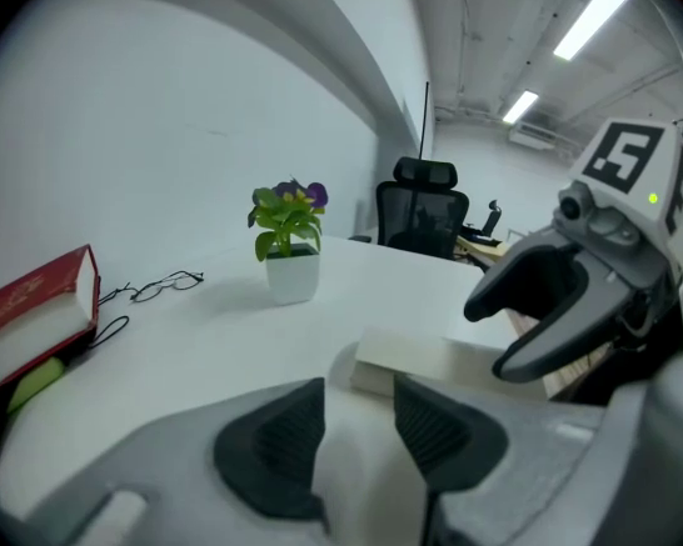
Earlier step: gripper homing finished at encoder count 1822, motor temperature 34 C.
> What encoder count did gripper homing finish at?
Gripper homing finished at encoder count 1822.
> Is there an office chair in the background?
Yes, there is.
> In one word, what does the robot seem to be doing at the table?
Grasping
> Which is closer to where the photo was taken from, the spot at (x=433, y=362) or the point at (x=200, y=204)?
spot at (x=433, y=362)
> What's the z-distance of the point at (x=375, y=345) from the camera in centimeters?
13.7
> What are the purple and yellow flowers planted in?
A white square pot
